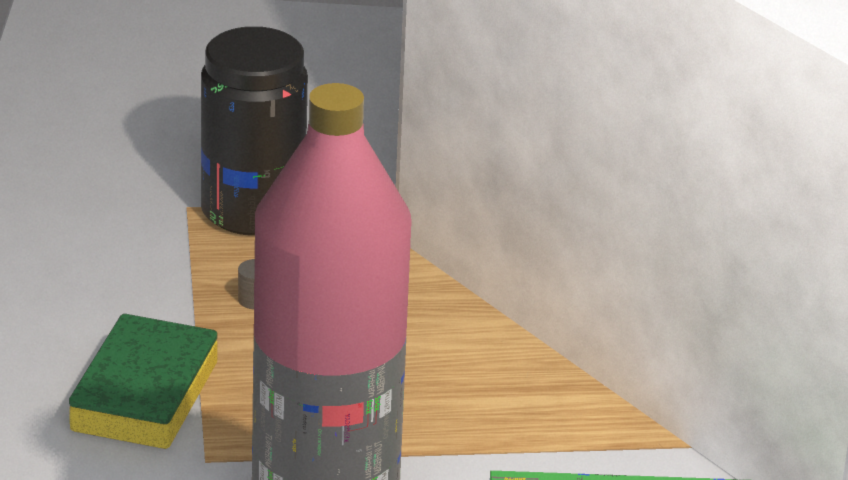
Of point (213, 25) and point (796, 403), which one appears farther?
point (213, 25)

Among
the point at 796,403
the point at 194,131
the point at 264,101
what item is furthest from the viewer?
the point at 194,131

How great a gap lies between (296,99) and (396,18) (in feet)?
1.097

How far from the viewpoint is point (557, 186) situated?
200.4 cm

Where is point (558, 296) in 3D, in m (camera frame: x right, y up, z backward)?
(0.088, -0.037, -2.042)

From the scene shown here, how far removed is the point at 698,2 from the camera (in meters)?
1.836

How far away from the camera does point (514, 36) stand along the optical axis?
1.988 meters

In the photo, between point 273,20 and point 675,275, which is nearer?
point 675,275

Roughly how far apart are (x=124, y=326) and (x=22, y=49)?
41.8 centimetres

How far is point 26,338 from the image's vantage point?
80.88 inches

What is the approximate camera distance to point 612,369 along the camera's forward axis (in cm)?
202.1

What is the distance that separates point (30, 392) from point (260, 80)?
26.5 centimetres

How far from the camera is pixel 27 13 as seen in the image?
2.420 m

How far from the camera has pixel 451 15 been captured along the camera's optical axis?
203.5 cm

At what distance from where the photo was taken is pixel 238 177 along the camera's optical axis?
2.135 m

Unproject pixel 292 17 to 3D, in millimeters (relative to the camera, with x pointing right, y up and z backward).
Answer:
(-102, 173, -2432)

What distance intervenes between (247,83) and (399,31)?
0.342 m
